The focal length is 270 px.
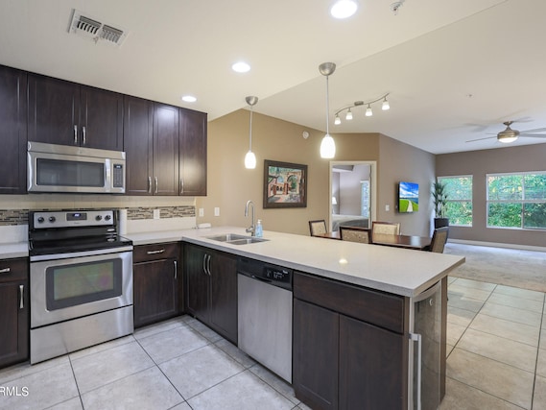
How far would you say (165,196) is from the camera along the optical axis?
322cm

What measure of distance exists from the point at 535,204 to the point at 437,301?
8.00m

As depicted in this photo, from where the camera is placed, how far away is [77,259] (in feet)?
7.28

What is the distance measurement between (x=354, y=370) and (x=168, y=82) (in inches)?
105

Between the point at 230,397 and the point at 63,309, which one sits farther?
the point at 63,309

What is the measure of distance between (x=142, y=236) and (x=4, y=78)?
1711mm

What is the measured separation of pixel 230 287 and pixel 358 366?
3.91ft

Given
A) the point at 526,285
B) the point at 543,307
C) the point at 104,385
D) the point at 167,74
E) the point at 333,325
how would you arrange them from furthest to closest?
1. the point at 526,285
2. the point at 543,307
3. the point at 167,74
4. the point at 104,385
5. the point at 333,325

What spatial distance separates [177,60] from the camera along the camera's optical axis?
2137 millimetres

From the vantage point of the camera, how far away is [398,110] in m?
4.30

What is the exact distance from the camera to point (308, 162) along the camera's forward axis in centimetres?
513

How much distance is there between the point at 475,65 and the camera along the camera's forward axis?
2.89 meters

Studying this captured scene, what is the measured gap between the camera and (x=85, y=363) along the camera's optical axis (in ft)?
6.91

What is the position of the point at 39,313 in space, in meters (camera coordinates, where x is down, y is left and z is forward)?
(0.84, 1.81, 2.07)

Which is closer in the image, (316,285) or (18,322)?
(316,285)

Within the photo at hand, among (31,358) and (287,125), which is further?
(287,125)

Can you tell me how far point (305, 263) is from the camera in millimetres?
1692

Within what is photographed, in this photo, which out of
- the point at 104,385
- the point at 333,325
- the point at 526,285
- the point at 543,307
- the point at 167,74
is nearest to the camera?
the point at 333,325

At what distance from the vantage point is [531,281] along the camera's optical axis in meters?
4.47

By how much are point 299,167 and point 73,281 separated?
12.0ft

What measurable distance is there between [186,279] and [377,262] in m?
2.01

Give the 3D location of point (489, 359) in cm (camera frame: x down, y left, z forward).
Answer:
(127, -178, 228)

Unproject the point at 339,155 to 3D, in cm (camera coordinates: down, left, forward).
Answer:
(-102, -135, 562)
